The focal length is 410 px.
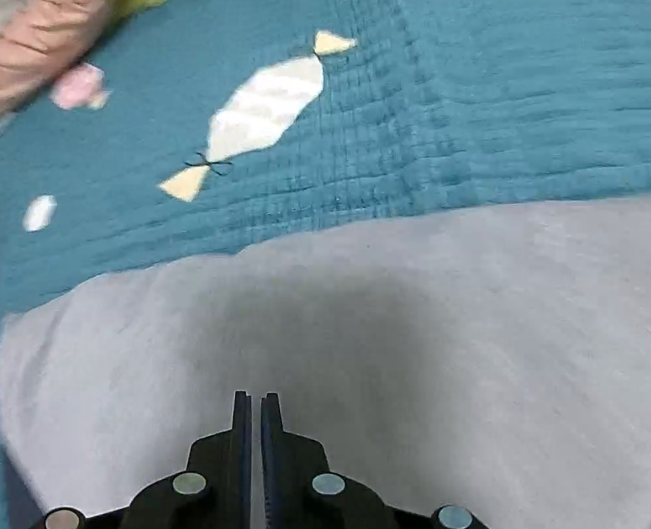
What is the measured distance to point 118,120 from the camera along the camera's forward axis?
31.1cm

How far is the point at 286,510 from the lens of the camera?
2.65 inches

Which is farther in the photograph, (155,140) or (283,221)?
(155,140)

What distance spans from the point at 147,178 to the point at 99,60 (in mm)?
236

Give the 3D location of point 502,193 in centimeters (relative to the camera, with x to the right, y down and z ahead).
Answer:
(9.1, -3.7, 19.0)

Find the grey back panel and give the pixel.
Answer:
(382,336)

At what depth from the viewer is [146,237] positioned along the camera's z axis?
0.253m

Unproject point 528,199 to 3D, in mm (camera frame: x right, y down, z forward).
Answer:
(104, -34, 185)

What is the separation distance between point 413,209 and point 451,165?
0.111 feet

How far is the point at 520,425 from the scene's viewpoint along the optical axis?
143 millimetres

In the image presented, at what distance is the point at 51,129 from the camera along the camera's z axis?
13.98 inches

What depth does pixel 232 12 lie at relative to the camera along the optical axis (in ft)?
1.024

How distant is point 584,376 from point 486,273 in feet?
0.212

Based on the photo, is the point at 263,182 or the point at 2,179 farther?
the point at 2,179

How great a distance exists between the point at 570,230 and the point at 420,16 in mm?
179

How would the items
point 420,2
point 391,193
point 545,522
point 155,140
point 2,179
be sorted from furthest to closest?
point 2,179 → point 155,140 → point 420,2 → point 391,193 → point 545,522

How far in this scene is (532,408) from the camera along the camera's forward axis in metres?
0.144

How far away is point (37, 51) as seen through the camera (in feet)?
1.038
